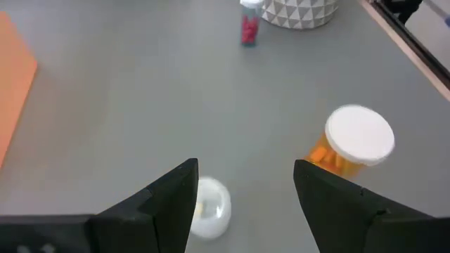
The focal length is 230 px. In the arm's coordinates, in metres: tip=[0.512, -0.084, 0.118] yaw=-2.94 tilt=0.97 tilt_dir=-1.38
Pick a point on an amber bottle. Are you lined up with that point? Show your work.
Amber bottle: at (352, 143)
Going straight down, the gripper lands at: (238, 220)
Offset right in the picture: about 0.077 m
Offset up in the picture: about 0.034 m
Picture right, in the arm's axes = (cos(yaw), sin(yaw)) = (cos(-2.94), sin(-2.94)) = (-0.980, -0.200)
Picture up, in the arm's axes = (-sin(yaw), cos(yaw)) = (0.200, -0.980)
Move = offset right * picture right + offset up * picture up = 0.077 * (-0.980, -0.200) + 0.034 * (0.200, -0.980) = (-0.069, -0.049) m
New position = tip + move = (0.512, -0.084) + (-0.069, -0.049) = (0.443, -0.133) m
Length of the move = sqrt((-0.069)^2 + (-0.049)^2) = 0.085 m
Lined up (within 0.02 m)? 0.085 >= 0.02, so no
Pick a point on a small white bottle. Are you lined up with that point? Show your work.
Small white bottle: at (209, 206)
Going straight down, the gripper lands at: (238, 220)
Offset right in the picture: about -0.020 m
Offset up in the picture: about -0.007 m, after correcting for the viewing angle (in raw pixels, the point is above the landing spot)
Picture right, in the arm's axes = (cos(yaw), sin(yaw)) = (cos(-2.94), sin(-2.94)) = (-0.980, -0.200)
Picture up, in the arm's axes = (-sin(yaw), cos(yaw)) = (0.200, -0.980)
Move = offset right * picture right + offset up * picture up = -0.020 * (-0.980, -0.200) + (-0.007) * (0.200, -0.980) = (0.018, 0.011) m
New position = tip + move = (0.512, -0.084) + (0.018, 0.011) = (0.530, -0.073) m
Length of the move = sqrt(0.018^2 + 0.011^2) = 0.021 m
Lined up (within 0.02 m)? 0.021 >= 0.02, so no
